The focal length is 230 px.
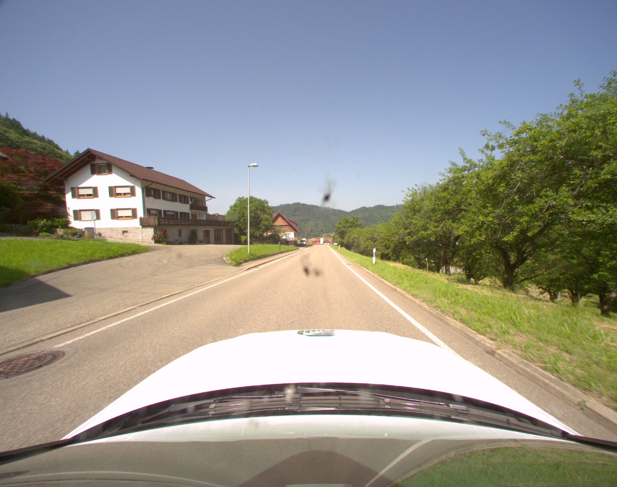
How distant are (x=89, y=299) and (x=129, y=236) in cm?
2730

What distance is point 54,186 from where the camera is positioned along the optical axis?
29184 millimetres

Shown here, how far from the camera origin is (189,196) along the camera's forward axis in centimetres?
4016

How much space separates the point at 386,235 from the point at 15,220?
105 ft

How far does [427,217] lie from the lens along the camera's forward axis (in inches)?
474

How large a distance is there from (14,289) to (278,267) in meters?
10.7

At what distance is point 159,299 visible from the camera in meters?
6.75

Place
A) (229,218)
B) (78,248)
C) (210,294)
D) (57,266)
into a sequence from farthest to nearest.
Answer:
(229,218) → (78,248) → (57,266) → (210,294)

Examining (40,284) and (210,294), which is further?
(40,284)

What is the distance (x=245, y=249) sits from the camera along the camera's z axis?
22.2 meters

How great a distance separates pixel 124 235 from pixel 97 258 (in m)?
17.6

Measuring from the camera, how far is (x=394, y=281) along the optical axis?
7804 millimetres

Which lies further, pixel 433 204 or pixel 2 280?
pixel 433 204

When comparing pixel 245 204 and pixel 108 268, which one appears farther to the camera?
pixel 245 204

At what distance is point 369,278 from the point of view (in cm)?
969

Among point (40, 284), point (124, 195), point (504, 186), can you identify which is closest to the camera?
point (504, 186)

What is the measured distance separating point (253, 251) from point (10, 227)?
789 inches

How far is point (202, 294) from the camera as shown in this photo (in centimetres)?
739

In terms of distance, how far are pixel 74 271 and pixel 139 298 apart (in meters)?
7.25

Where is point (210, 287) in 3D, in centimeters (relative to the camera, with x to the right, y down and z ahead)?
(-382, 166, 866)

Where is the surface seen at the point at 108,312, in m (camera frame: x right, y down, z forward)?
(-4.80, 1.64, 5.43)

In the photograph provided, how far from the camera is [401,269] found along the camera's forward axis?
11.0 metres

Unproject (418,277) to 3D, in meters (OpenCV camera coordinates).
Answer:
(3.63, 1.21, 7.97)
